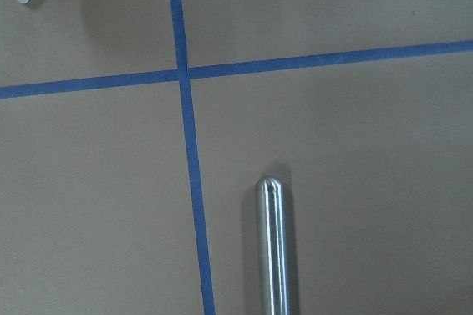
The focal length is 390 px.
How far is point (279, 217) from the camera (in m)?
0.34
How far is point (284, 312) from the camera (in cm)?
34.2
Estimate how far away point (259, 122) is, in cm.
34.1
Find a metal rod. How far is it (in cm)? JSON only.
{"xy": [269, 189], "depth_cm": 33.5}
